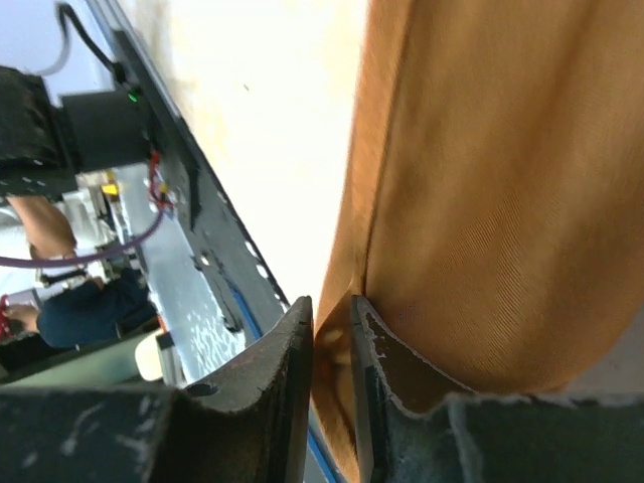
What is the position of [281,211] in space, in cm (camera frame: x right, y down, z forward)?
(-2.0, -1.4, 21.5)

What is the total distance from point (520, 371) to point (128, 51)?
0.405 meters

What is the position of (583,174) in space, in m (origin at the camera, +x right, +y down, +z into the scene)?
(0.049, -0.012, 0.078)

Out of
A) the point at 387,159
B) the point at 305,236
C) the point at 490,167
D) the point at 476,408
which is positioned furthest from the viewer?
the point at 305,236

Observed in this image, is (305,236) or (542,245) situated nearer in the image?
(542,245)

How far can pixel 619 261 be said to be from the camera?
78 mm

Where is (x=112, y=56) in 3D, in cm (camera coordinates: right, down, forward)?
(-21.3, -18.8, 45.3)

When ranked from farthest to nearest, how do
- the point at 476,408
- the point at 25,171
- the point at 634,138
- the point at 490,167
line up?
the point at 25,171
the point at 490,167
the point at 634,138
the point at 476,408

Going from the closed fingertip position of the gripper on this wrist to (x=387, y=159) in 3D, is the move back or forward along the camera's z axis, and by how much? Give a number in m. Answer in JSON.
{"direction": "back", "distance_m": 0.027}

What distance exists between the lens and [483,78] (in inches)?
3.61

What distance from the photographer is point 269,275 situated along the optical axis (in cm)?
26.0

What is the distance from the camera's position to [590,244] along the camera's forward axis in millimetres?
80

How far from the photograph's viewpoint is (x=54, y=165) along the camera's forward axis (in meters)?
0.324

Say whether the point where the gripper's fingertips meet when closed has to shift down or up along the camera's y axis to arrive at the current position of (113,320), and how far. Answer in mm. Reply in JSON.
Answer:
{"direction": "down", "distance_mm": 434}

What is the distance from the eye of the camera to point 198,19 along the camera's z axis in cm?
23.6

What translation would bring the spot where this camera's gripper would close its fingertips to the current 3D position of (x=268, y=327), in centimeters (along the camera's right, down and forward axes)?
(-3.8, 3.4, 13.2)

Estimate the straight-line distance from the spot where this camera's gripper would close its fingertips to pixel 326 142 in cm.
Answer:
5.8

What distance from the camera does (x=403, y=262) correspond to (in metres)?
0.128

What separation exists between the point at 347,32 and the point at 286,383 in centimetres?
10.3

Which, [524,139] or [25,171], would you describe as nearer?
[524,139]

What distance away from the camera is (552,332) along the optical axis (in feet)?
0.302

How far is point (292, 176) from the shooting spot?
19.4 centimetres

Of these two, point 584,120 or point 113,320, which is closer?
point 584,120

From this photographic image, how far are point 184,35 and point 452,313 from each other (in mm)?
236

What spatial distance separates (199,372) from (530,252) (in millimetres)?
572

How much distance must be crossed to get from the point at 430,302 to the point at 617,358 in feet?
0.156
